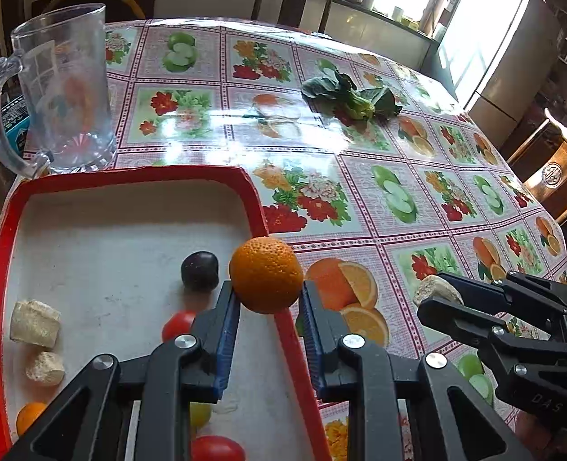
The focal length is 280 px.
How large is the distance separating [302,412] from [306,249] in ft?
0.425

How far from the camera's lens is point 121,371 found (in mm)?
66

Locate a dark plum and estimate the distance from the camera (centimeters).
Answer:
(200,270), 17.0 centimeters

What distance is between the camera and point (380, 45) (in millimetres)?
1412

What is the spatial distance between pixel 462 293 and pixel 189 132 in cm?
29.3

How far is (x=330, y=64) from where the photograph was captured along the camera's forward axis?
42.4 cm

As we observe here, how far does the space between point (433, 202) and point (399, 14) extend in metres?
1.704

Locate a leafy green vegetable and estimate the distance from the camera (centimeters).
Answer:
(351, 96), 36.8 centimeters

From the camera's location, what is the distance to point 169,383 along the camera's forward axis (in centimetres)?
6.1

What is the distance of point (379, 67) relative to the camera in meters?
0.488

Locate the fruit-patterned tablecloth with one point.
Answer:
[372,192]

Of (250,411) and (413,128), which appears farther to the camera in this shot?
(413,128)

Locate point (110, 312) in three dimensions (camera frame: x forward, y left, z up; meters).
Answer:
(0.154, 0.115, -0.057)

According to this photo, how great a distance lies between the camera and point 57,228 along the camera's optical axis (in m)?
0.167

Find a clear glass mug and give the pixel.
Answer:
[64,88]

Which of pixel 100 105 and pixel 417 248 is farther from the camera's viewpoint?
pixel 417 248

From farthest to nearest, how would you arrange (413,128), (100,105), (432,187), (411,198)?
(413,128), (432,187), (411,198), (100,105)

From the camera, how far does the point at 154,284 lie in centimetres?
17.6

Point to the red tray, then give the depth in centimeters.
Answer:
(122,174), 18.8 centimeters

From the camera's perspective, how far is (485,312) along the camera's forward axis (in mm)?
139

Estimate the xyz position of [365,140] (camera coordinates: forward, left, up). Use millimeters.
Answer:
(356, -114, 122)

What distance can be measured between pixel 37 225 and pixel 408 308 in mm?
328
